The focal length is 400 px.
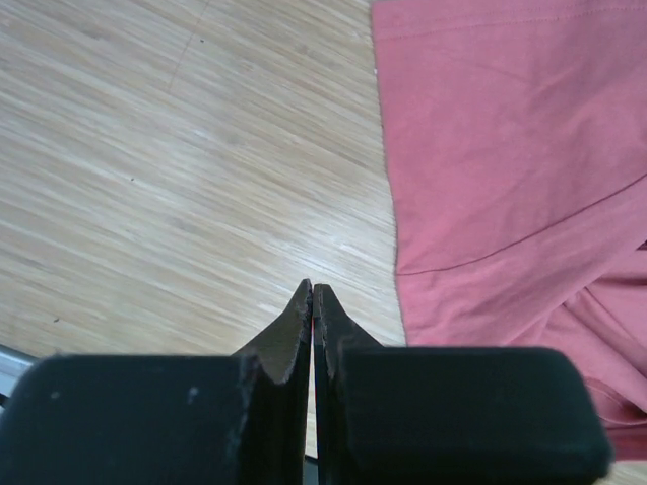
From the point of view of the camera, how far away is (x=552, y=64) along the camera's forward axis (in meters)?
0.244

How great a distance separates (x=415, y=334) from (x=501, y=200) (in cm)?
11.6

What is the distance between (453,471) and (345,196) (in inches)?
9.69

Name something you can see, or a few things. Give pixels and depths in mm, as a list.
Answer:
- shirt [506, 151]: 261 mm

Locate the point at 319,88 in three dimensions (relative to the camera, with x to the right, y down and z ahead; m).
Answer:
(-0.003, -0.096, 0.249)

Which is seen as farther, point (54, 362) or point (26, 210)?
point (26, 210)

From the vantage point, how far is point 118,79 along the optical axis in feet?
0.808

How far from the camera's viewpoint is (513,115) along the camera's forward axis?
0.832 feet

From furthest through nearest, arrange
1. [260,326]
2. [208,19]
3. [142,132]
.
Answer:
[260,326], [142,132], [208,19]

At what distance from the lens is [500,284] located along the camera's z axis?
0.291 meters

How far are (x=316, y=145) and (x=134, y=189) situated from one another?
0.414ft

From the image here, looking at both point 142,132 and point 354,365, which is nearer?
point 354,365

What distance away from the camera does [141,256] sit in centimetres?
28.3

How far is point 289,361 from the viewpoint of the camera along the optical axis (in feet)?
0.259

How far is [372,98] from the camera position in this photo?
0.822 ft

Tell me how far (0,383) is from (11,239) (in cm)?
12.6

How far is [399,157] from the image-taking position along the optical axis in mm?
262

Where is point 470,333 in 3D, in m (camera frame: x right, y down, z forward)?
(0.113, 0.070, 0.304)
